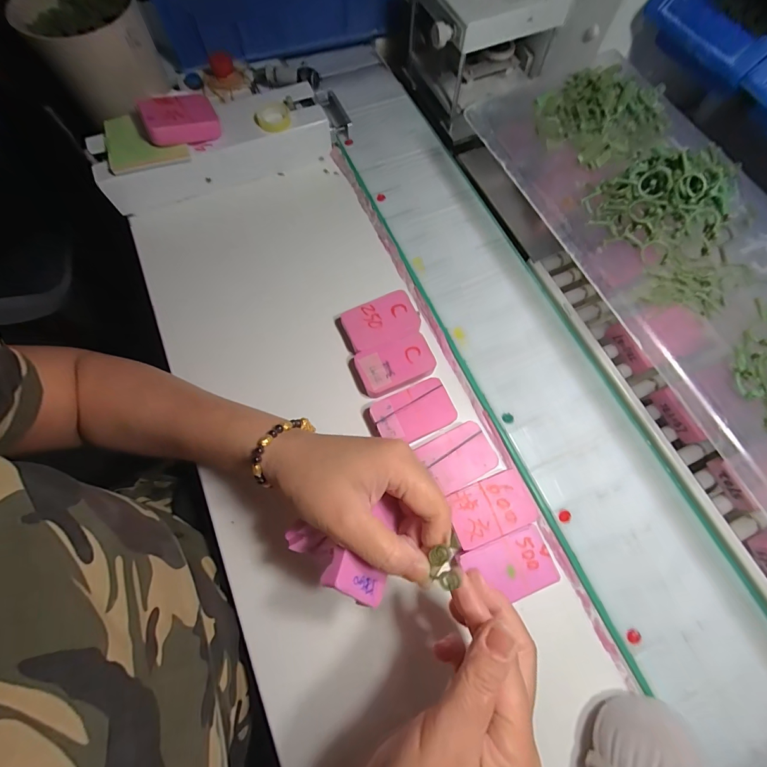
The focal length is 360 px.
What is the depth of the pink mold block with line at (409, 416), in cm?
32.6
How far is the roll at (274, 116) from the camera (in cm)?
40.7
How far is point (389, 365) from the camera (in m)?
0.336
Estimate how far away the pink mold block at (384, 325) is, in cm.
35.5
